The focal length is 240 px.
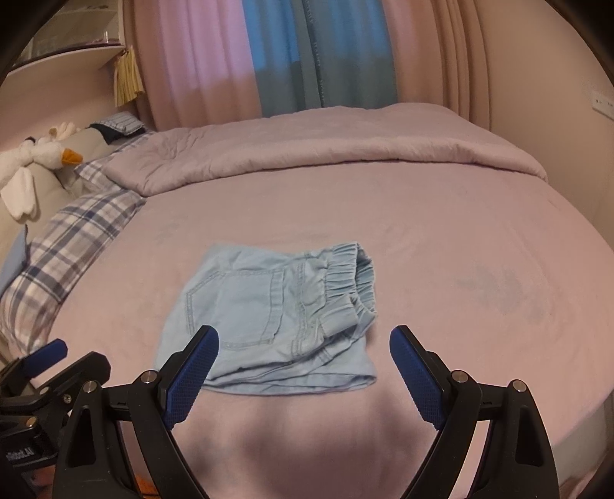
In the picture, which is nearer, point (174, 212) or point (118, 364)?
point (118, 364)

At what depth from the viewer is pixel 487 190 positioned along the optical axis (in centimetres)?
42.5

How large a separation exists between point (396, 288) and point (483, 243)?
18.7cm

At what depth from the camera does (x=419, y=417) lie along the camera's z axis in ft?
0.52

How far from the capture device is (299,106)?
117.5 centimetres

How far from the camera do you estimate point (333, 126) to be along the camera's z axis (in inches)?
31.62

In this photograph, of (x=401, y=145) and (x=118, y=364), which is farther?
(x=401, y=145)

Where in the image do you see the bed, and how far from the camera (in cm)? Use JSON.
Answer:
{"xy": [460, 238], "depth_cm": 32.2}

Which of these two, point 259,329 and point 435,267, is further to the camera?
point 435,267

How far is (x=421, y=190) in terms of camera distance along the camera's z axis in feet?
1.48

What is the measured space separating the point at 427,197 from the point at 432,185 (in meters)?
0.07

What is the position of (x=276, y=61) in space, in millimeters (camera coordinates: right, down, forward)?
(-174, -1169, 998)

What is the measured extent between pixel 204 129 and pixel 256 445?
148.1 cm

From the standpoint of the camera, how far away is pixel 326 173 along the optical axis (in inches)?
22.92

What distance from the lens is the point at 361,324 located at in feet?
0.63

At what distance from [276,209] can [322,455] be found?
0.43 meters

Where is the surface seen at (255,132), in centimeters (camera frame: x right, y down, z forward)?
(-23.1, -59.0, 93.7)

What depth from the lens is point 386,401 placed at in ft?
0.58
